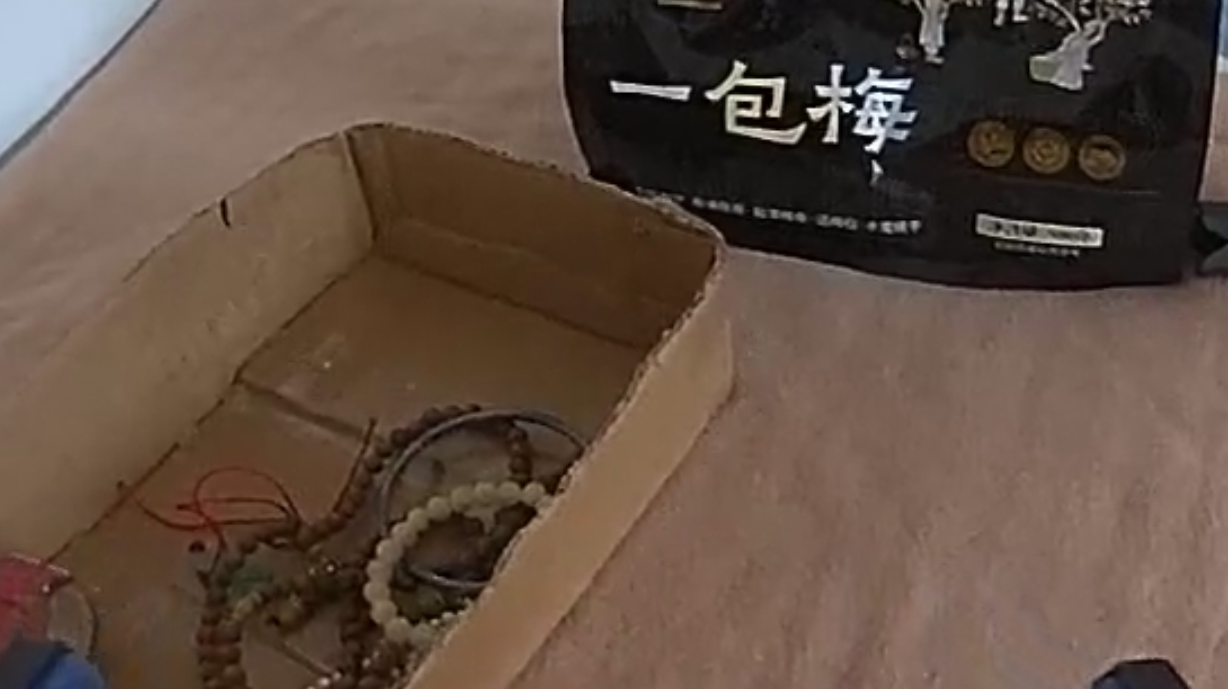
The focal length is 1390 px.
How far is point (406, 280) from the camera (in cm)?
51.5
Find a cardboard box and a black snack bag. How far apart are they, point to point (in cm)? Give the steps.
Cardboard box: pixel (381, 280), depth ≈ 51.6 cm
Black snack bag: pixel (857, 46), depth ≈ 47.8 cm
Offset in the image plane ≈ 19.1 cm
Depth offset = 51.6 - 47.8 = 3.8 cm
Distance = sqrt(offset in the image plane^2 + depth offset^2) = sqrt(19.1^2 + 3.8^2) = 19.5 cm
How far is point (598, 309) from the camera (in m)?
0.478
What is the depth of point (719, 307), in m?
0.419
